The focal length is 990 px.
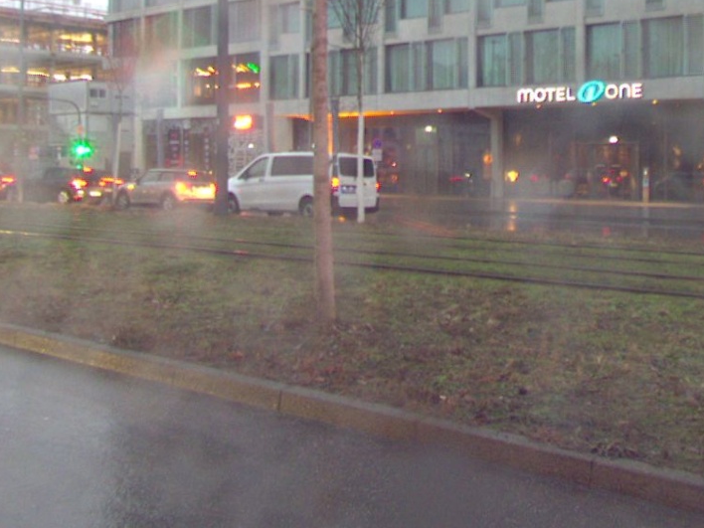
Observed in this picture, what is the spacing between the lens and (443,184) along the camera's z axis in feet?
201

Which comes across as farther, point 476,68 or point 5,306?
point 476,68

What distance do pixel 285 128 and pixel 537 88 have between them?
18.7 m

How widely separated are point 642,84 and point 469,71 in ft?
29.2

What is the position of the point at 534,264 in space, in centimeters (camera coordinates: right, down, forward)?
(235, 1, 1276)

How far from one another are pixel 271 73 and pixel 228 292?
152ft

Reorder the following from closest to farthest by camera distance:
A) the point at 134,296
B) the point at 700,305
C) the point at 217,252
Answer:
the point at 700,305 → the point at 134,296 → the point at 217,252

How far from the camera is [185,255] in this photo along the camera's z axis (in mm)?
14362

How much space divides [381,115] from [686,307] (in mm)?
42066

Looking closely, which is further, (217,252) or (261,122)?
(261,122)

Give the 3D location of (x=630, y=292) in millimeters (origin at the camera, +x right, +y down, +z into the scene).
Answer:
(2776, 273, 9828)

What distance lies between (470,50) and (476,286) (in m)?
36.7

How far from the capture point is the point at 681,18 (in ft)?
125

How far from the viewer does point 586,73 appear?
4143 cm

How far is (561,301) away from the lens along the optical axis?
912cm

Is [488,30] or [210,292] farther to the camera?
[488,30]

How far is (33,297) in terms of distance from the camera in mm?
9544

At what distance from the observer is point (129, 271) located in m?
12.3

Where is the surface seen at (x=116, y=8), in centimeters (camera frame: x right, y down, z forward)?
(-1639, -1737, 6856)

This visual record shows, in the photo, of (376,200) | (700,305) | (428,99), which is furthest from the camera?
(428,99)

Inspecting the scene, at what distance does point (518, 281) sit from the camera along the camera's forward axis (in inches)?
427

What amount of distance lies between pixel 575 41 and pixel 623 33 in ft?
7.22

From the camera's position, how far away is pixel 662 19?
38.8 meters
